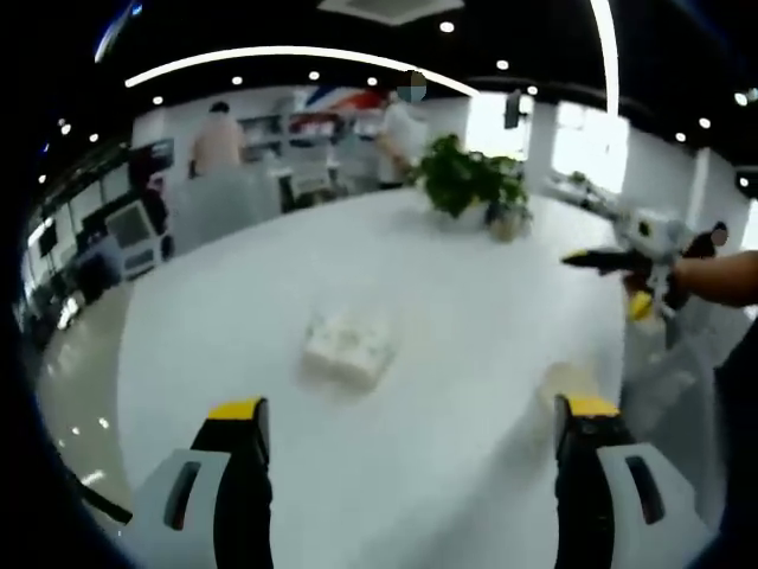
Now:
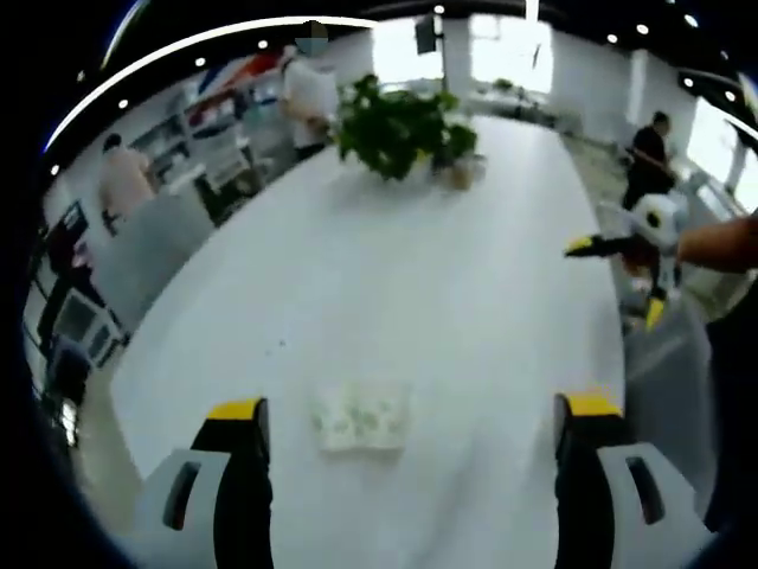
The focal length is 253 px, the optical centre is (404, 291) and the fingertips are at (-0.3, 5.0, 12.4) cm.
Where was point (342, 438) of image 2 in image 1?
[326, 344]
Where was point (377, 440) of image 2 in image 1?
[355, 358]
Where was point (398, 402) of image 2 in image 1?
[385, 335]
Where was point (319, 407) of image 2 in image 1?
[316, 318]
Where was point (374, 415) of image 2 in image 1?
[358, 334]
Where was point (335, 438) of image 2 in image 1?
[320, 341]
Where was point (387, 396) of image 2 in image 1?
[377, 328]
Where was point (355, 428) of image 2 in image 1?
[339, 345]
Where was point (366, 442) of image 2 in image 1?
[345, 357]
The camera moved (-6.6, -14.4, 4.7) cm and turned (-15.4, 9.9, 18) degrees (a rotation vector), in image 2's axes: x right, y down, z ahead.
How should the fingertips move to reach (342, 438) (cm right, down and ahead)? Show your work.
Match in image 1: (326, 344)
Lens distortion: too large to triangulate
Depth by eye ≈ 25.5 cm
Right of the camera ≈ -7.3 cm
Down from the camera ≈ 17.2 cm
From the fingertips = (right, down, depth) − fingertips = (-7.3, 17.2, 25.5) − (-0.3, 5.0, 12.4) = (-7.0, 12.2, 13.1) cm
If I closed now, would that point be between the fingertips? no
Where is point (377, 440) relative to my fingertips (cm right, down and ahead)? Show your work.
Match in image 1: (355, 358)
Lens distortion: too large to triangulate
Depth by eye ≈ 25.3 cm
Right of the camera ≈ -3.2 cm
Down from the camera ≈ 17.1 cm
From the fingertips = (right, down, depth) − fingertips = (-3.2, 17.1, 25.3) − (-0.3, 5.0, 12.4) = (-2.9, 12.1, 12.9) cm
If I closed now, would that point be between the fingertips? no
